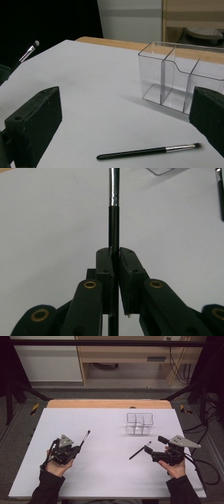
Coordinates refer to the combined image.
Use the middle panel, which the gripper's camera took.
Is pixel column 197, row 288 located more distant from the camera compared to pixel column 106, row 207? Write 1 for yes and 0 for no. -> 0
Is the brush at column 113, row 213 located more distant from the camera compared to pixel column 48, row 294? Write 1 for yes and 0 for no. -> 0
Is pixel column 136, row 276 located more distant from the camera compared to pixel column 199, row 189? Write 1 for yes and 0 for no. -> 0
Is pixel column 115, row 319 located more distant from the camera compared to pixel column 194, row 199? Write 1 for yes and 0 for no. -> 0
